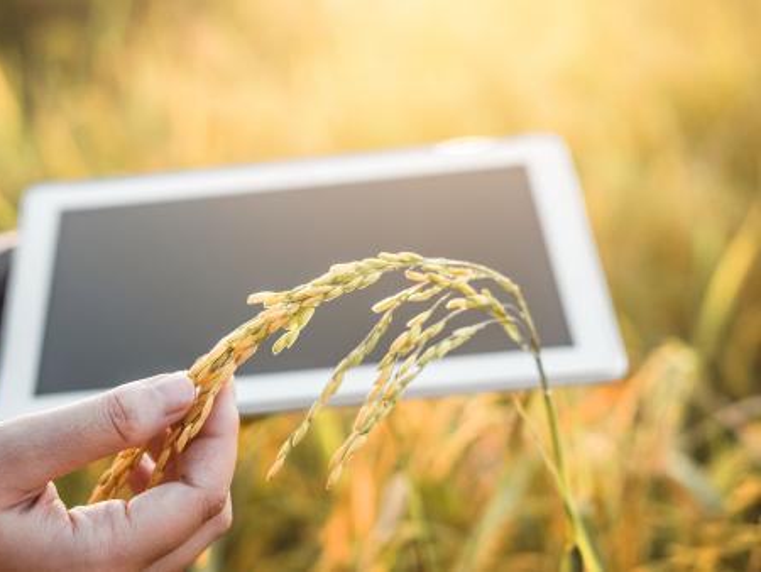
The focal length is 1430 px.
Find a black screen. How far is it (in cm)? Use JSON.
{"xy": [261, 247], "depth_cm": 56.9}
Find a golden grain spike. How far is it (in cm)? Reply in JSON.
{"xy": [389, 364], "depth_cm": 39.8}
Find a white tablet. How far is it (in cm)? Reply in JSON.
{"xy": [281, 237], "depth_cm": 57.2}
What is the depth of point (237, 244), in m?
0.571
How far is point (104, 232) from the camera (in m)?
0.584
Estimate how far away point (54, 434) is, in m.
0.410
